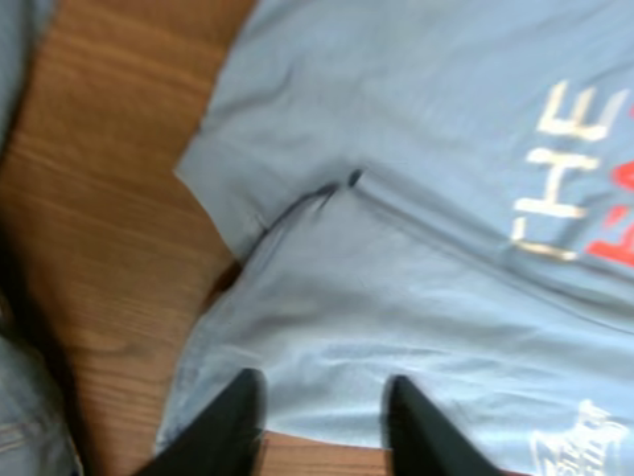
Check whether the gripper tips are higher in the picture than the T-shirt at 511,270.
No.
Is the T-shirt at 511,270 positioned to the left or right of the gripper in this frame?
Right.
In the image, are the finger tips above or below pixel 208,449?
Above.
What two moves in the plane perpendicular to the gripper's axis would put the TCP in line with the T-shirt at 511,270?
Right 9.8 cm, down 4.1 cm.
